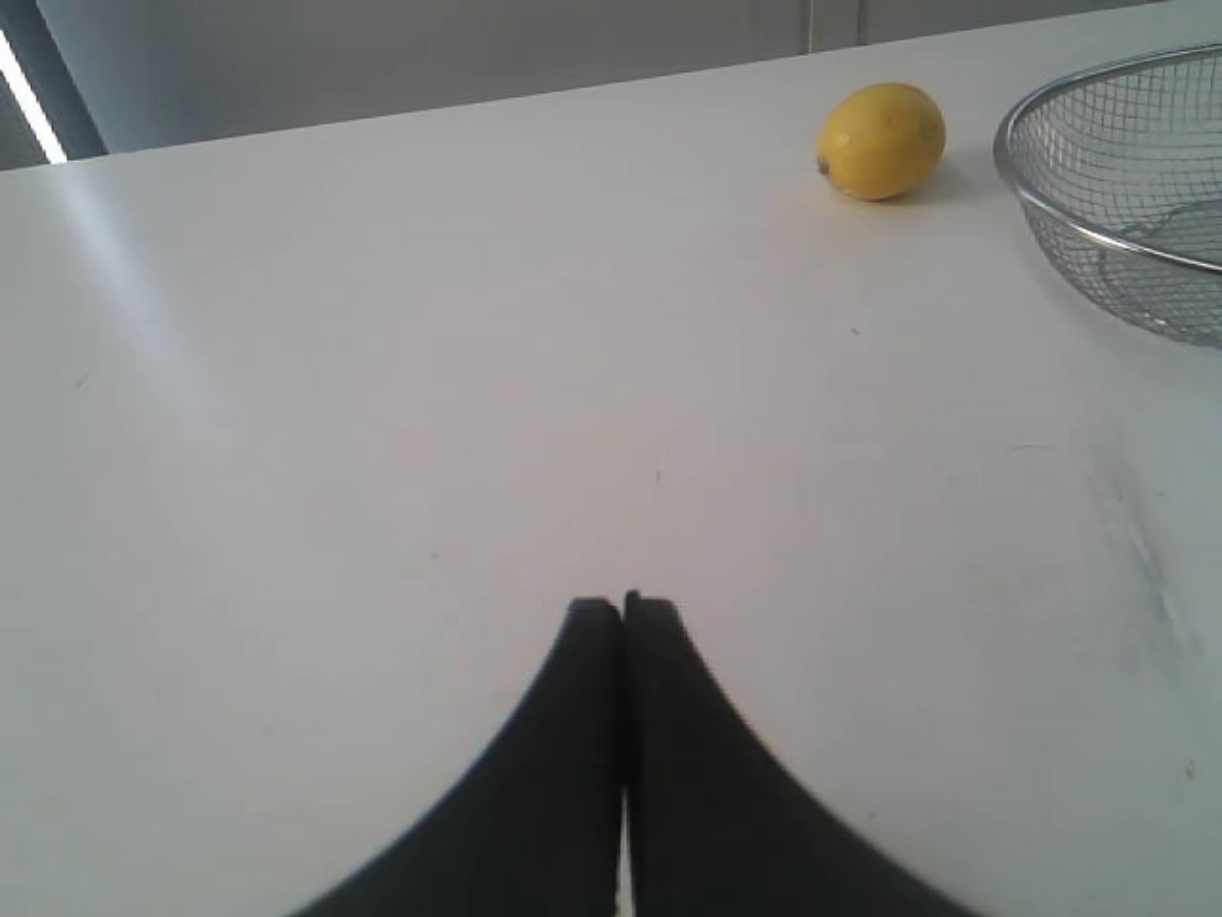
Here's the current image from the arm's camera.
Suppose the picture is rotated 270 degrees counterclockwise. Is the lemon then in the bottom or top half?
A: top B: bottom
B
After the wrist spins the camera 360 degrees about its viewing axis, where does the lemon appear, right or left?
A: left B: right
B
